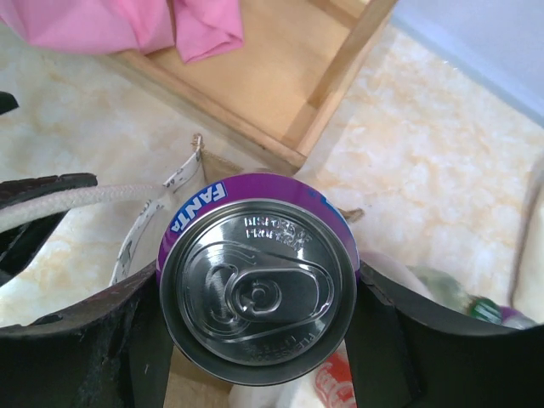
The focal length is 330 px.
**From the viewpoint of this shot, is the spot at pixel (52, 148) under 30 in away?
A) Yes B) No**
A) Yes

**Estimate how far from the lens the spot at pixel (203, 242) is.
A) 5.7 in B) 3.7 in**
B) 3.7 in

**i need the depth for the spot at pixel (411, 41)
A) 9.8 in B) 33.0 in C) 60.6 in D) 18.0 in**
D) 18.0 in

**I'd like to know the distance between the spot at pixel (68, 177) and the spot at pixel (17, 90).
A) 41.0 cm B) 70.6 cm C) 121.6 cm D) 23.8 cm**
D) 23.8 cm

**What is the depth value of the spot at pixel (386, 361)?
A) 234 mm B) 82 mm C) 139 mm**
B) 82 mm

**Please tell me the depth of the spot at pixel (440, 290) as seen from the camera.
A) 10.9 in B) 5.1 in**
A) 10.9 in

